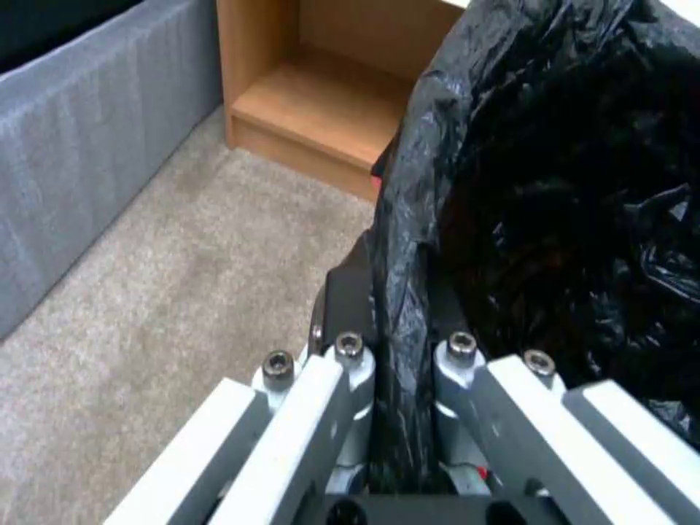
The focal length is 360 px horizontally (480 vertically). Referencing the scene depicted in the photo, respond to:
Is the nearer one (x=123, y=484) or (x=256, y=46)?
(x=123, y=484)

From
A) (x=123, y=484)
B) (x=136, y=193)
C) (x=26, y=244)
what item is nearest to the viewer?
(x=123, y=484)

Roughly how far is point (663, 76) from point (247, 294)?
0.455m

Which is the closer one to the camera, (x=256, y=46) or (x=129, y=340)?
(x=129, y=340)

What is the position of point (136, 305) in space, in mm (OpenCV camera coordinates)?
(-277, 43, 464)

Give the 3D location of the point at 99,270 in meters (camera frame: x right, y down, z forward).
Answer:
(-0.339, 0.009, 0.483)

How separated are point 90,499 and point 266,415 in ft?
1.220

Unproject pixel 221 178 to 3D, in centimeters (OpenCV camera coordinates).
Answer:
(-22.3, -11.0, 62.6)

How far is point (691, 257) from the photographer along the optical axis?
0.589ft

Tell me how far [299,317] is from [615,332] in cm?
36.0

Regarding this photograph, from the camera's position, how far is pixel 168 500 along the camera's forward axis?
62mm

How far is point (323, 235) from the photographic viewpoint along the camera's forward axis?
578 mm

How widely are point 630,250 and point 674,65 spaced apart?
0.244 feet

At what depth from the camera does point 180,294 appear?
0.484m

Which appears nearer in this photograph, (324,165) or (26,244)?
(26,244)

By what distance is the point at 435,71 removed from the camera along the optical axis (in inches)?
4.86

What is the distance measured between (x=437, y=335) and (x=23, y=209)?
0.483 metres

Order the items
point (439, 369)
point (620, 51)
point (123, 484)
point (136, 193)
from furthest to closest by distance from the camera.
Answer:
point (136, 193) > point (123, 484) > point (620, 51) > point (439, 369)

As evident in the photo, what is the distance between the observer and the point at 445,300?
0.108 m

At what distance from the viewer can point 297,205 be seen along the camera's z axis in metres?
0.611

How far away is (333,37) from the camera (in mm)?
806

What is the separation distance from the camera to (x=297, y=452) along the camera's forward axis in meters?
0.068

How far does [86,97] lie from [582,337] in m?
0.548
